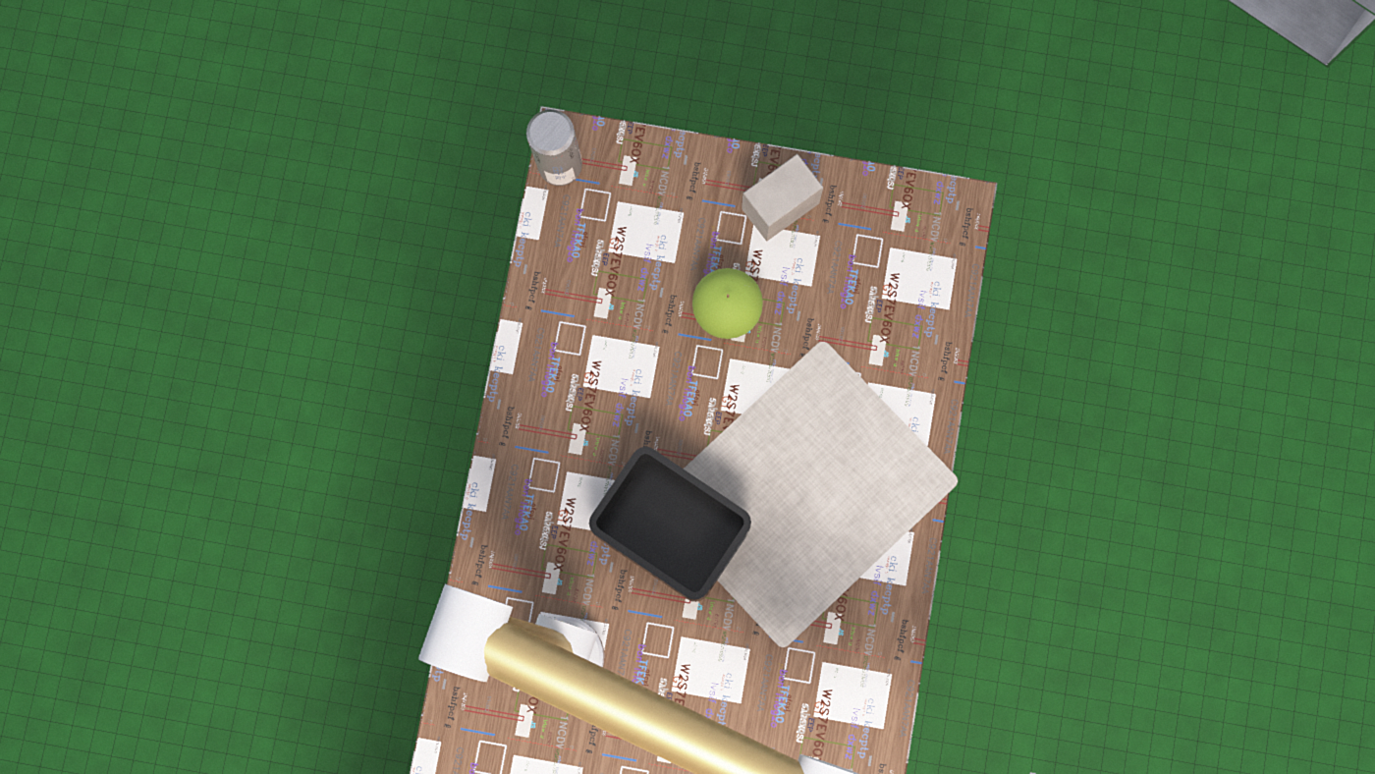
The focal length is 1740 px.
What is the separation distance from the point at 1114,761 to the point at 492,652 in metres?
1.395

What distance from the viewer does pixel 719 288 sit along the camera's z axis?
196.3 cm

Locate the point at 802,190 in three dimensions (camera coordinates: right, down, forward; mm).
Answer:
(131, -224, 1978)

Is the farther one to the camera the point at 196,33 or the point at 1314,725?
the point at 196,33

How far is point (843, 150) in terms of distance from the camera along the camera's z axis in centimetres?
280.7

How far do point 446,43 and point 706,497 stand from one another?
46.74 inches

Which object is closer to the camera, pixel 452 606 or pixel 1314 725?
pixel 452 606

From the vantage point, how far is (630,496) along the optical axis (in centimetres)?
199.6

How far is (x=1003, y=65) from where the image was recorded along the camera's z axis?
111.25 inches

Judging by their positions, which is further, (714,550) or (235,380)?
(235,380)

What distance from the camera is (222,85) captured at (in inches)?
111.67

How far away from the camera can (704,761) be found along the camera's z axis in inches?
62.63

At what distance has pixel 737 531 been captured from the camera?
1.988 m

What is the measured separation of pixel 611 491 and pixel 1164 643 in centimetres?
115.5

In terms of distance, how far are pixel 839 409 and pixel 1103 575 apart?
34.39 inches

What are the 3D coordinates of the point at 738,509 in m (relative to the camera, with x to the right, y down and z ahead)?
(0.056, 0.135, 1.913)

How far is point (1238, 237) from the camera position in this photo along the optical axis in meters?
2.777
